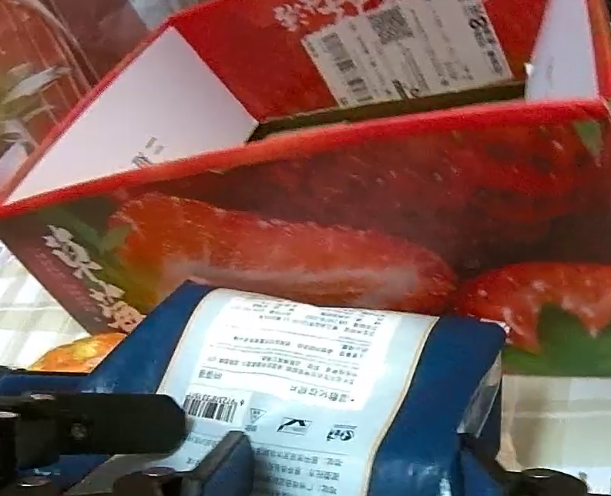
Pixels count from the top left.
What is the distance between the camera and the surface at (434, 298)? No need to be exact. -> Approximately 21 centimetres.
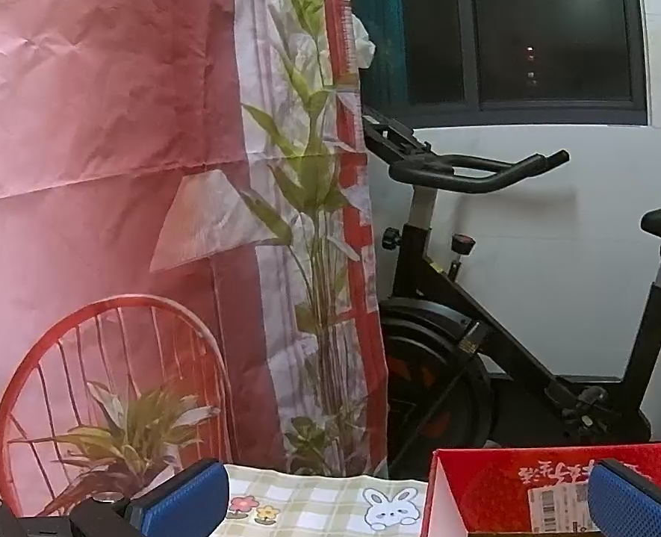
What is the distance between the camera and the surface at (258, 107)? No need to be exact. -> Approximately 89 centimetres.
